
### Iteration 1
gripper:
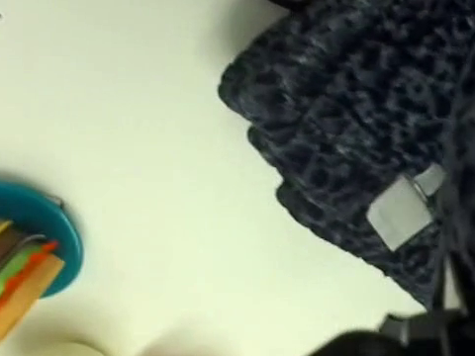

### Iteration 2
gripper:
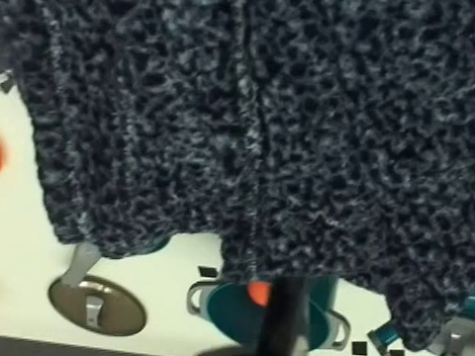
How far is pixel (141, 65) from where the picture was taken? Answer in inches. It's about 17.4 inches away.
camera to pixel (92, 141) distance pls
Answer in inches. Roughly 21.2 inches from the viewpoint.
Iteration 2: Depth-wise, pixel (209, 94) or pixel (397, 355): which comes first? Pixel (209, 94) is the nearer one.
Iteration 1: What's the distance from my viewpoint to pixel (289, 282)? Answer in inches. 21.6 inches or so.
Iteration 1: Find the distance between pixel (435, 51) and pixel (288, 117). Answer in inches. Roughly 3.3 inches.
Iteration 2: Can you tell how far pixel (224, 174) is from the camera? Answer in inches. Maybe 19.1 inches.
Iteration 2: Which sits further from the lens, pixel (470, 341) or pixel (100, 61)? Pixel (470, 341) lies farther out.
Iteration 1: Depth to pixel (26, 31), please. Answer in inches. 17.9 inches.
